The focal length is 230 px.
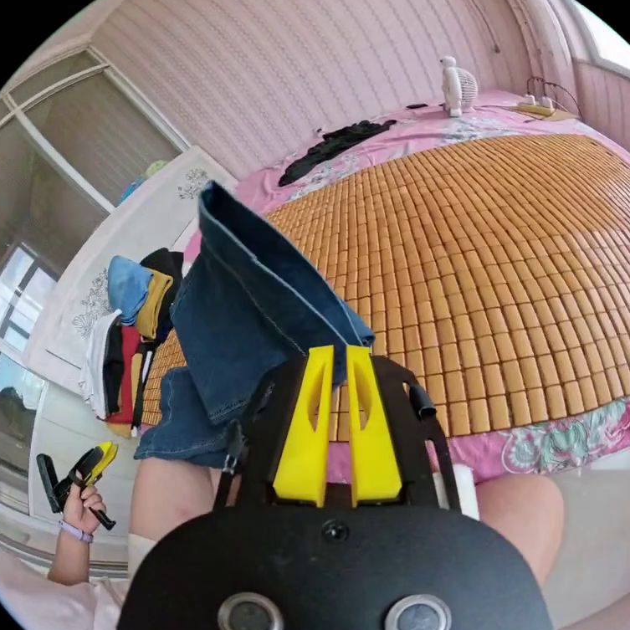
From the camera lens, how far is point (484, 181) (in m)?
0.460

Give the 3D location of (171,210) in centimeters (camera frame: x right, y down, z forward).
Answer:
(-101.7, -75.6, 142.9)

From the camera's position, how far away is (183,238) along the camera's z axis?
4.843ft

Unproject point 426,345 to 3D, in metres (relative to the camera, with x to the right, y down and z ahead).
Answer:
(0.165, 0.043, 0.321)

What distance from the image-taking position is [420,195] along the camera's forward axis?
1.781ft

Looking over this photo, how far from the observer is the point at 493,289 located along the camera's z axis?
1.006ft

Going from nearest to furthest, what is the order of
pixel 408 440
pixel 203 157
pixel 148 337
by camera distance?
pixel 408 440 → pixel 148 337 → pixel 203 157

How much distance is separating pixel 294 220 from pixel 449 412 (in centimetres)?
78.3

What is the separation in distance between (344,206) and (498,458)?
734mm

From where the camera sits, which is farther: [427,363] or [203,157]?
[203,157]

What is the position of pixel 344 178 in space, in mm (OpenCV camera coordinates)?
(103, -537, 843)

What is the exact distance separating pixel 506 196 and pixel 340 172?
2.268ft

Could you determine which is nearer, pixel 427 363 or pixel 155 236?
pixel 427 363

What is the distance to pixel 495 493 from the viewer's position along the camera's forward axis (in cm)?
16.8

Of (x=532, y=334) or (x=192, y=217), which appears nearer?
(x=532, y=334)

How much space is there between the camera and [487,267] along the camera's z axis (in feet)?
1.089

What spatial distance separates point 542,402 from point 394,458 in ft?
0.958

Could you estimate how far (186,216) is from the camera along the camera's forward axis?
153.2cm

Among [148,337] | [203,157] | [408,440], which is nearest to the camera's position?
[408,440]

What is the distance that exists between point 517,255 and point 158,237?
1.750m

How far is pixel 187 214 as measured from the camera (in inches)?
60.42

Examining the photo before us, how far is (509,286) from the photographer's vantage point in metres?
0.292

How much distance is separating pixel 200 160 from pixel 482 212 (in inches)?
85.54
